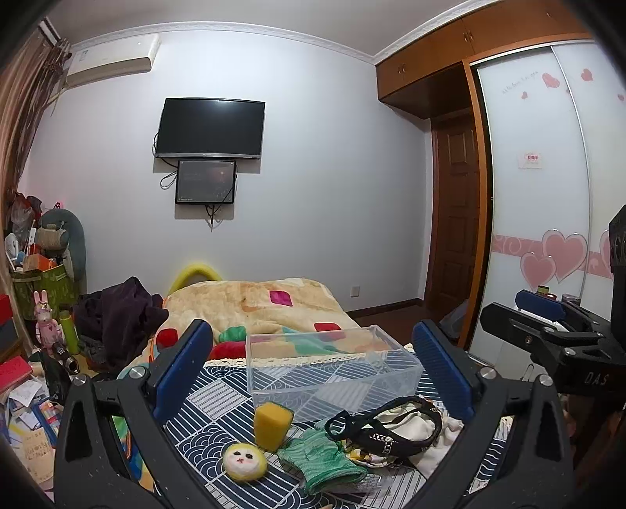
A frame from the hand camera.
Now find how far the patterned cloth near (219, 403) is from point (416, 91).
About 229.9 centimetres.
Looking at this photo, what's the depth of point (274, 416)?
About 22.0 centimetres.
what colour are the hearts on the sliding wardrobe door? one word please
pink
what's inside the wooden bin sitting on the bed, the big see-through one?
it's clear plastic, not wooden, and it looks empty
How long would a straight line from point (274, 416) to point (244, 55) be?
About 210.3 centimetres.
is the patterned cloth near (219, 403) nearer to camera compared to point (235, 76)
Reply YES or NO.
YES.
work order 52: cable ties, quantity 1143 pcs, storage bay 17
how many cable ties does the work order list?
the work order lists 1143 pcs of cable ties.
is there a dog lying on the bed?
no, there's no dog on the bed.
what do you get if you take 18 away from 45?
you get 27
